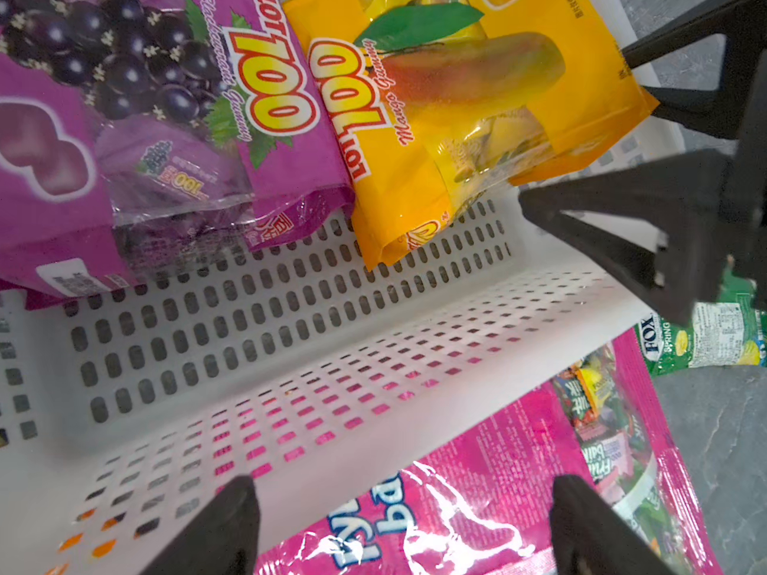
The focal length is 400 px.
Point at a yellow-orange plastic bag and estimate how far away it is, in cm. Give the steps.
Pixel: (479, 87)
Edge pixels: (338, 133), (591, 6)
Size in pixels = sqrt((591 - 338)^2 + (133 - 6)^2) = 283 px
Actual size: about 14.1 cm
Distance from the camera = focal length * actual size / size in pixels = 400 * 14.1 / 283 = 19.9 cm
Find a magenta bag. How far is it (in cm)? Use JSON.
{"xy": [101, 129], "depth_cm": 15.0}
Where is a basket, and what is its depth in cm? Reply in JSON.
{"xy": [38, 439], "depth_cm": 15.7}
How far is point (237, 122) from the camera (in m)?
0.171
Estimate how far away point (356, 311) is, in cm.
23.1
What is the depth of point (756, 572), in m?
0.303
